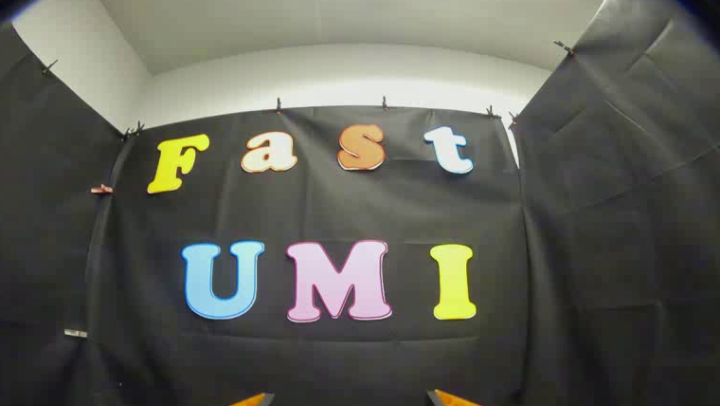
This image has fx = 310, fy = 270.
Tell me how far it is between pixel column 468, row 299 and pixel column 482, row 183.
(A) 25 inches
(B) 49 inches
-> A
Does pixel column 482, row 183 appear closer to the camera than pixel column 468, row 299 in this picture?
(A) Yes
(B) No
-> B
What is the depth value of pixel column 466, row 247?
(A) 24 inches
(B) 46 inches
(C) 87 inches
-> B
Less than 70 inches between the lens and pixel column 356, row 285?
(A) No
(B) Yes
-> B
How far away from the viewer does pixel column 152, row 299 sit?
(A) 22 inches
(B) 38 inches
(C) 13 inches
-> B
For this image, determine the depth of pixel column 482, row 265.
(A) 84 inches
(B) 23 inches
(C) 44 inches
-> C
